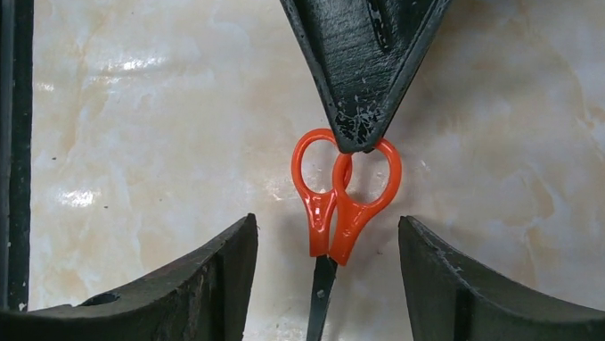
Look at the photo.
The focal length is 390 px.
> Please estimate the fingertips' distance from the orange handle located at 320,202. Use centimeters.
approx. 1.2 cm
